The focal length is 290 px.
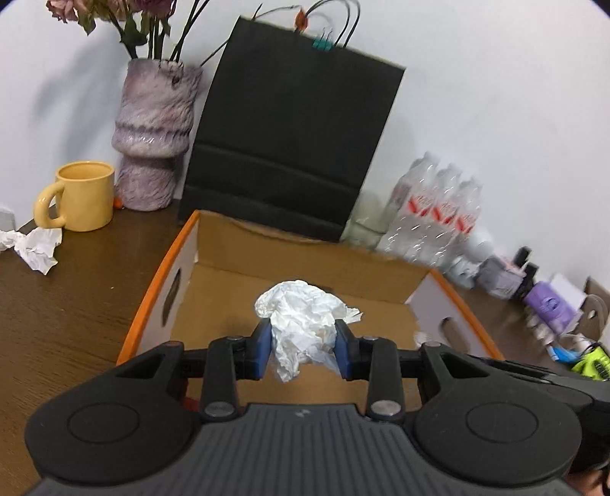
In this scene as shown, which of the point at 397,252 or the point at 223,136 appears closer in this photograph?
the point at 223,136

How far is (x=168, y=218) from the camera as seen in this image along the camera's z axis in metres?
0.42

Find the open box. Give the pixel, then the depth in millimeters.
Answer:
(305, 263), 358 millimeters

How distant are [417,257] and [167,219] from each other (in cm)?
49.7

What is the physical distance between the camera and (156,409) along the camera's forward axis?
0.176ft

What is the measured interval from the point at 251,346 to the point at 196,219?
22.3 centimetres

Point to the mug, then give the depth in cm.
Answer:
[84, 200], 28.7 cm

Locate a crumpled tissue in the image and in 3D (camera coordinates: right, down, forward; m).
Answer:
[305,320], at (0.001, 0.033, 0.142)

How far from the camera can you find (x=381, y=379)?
74 millimetres

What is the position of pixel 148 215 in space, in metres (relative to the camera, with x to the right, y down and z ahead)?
(-0.247, -0.065, 0.405)

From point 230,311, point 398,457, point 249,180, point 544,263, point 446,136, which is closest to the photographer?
point 398,457

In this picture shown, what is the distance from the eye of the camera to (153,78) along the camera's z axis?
0.29m

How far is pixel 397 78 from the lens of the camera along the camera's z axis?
1.082 ft

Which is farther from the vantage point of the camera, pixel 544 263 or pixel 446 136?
pixel 544 263

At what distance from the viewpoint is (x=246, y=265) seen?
13.76 inches

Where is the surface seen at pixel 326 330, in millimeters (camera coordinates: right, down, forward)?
(11, 37, 139)

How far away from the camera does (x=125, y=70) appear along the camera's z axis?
0.37m

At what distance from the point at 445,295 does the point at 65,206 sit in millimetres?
525

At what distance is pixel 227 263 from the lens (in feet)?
1.13

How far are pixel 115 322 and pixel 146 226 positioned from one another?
19.7 centimetres
